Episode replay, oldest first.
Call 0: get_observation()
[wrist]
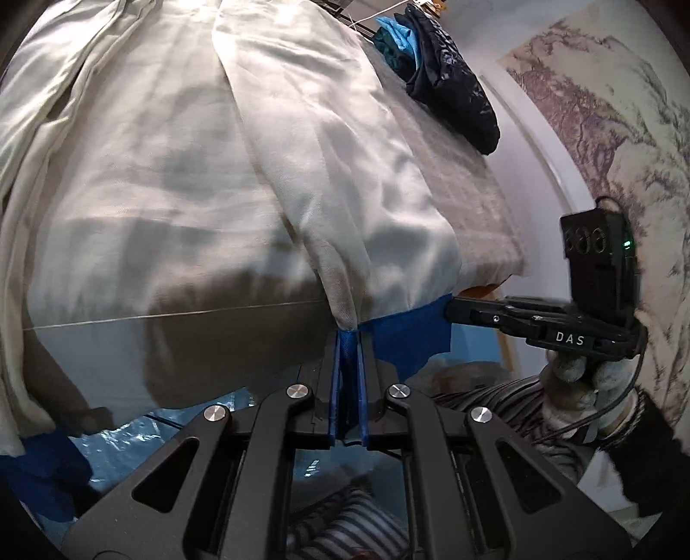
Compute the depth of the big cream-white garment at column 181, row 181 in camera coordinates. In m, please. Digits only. 0.11
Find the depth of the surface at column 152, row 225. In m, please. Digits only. 0.09
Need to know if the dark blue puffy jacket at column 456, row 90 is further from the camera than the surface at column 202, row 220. Yes.
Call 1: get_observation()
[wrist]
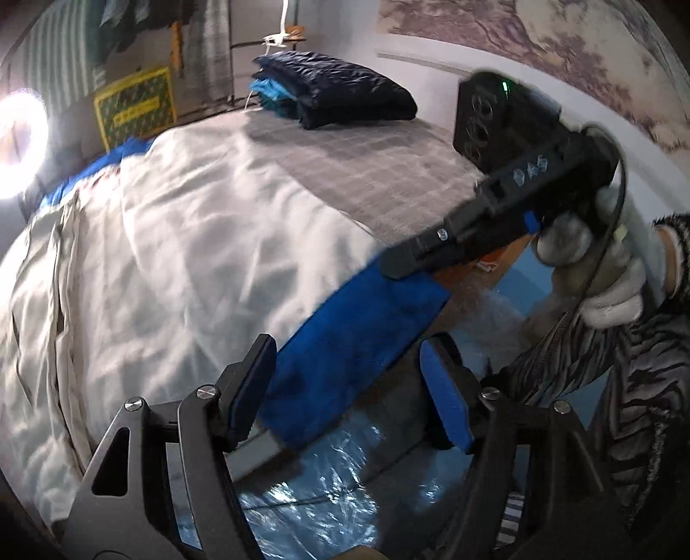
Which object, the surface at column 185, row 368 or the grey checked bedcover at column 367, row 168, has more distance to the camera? grey checked bedcover at column 367, row 168
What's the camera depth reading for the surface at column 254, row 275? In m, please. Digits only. 0.21
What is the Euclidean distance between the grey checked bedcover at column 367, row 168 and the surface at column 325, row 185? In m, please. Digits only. 0.08
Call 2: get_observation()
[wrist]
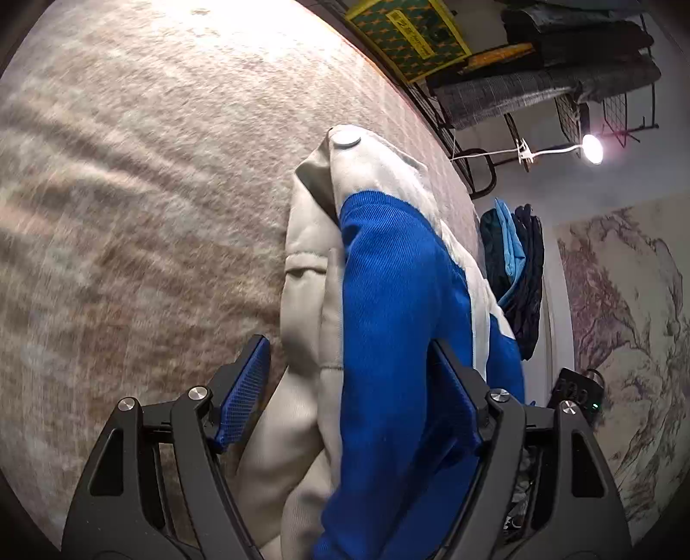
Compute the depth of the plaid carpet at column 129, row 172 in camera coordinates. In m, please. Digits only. 0.09
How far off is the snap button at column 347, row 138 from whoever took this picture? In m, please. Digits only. 0.13
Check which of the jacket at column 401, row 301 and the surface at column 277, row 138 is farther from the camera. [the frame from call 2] surface at column 277, row 138
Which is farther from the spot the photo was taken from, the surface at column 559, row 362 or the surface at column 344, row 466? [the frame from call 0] surface at column 344, row 466
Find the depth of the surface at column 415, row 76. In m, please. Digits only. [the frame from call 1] 0.99
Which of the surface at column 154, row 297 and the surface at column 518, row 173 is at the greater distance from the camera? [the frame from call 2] surface at column 518, row 173
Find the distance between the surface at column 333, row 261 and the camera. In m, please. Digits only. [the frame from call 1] 0.21
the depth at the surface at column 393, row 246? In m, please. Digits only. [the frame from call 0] 0.17
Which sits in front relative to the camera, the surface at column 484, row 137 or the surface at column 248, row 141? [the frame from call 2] surface at column 248, row 141
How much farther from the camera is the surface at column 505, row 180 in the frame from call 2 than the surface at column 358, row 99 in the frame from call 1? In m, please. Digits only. 1.03
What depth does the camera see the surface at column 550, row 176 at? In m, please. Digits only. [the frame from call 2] 1.24
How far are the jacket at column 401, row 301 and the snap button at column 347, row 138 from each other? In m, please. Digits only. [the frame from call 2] 0.09
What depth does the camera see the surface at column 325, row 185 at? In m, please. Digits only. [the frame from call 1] 0.31
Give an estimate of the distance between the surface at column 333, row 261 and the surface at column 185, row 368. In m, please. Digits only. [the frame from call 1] 0.14
